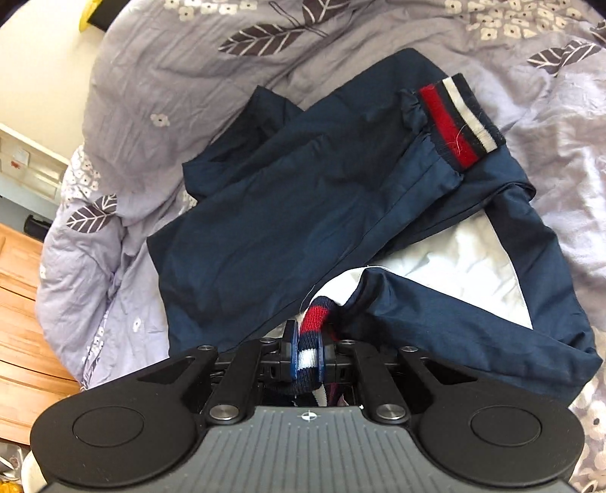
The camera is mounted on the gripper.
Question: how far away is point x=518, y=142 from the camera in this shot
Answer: 0.155 metres, roughly.

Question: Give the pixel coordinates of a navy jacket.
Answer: x=284, y=213

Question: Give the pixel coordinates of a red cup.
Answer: I can't see the red cup here.

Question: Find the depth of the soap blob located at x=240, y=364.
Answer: The camera can't see the soap blob from here.

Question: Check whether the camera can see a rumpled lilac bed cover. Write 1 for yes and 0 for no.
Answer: 1

